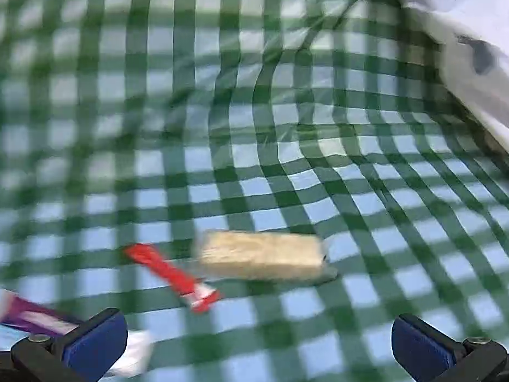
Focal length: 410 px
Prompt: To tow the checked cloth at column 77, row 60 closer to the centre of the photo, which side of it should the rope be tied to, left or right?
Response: right

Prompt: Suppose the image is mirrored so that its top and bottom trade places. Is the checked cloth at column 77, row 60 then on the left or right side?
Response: left

